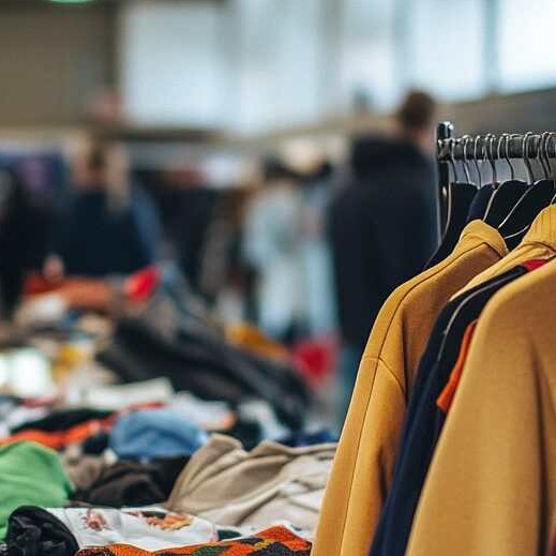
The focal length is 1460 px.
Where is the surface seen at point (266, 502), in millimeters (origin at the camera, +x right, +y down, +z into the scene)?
(-20, 386, 2497)

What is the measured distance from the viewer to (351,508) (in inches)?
72.6

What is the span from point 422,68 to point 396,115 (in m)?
3.11

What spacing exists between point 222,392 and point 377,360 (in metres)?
2.15

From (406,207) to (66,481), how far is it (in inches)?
134

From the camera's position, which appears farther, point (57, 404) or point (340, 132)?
point (340, 132)

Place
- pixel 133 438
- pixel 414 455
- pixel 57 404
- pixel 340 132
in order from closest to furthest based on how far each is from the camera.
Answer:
pixel 414 455 → pixel 133 438 → pixel 57 404 → pixel 340 132

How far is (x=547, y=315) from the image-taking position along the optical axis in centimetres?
162

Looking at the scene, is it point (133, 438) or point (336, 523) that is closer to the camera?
point (336, 523)

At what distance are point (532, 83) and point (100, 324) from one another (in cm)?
304

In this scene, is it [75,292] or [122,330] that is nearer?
[122,330]

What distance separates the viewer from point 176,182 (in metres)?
12.6

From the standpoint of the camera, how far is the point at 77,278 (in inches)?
291

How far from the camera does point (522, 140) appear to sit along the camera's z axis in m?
2.15

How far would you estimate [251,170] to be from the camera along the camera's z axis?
11.8 meters

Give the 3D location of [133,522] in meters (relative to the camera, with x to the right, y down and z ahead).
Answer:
(-0.23, 0.39, 2.31)

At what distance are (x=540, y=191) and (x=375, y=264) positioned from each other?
13.0 ft

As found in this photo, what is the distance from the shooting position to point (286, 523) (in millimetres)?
2339

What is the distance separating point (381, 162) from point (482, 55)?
8.34 feet

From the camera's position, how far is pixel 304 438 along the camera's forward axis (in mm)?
2960

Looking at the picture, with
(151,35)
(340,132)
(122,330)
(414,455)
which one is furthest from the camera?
(151,35)

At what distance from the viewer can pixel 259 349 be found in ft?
17.5

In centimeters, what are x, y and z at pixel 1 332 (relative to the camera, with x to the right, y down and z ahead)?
(-107, 21, 558)
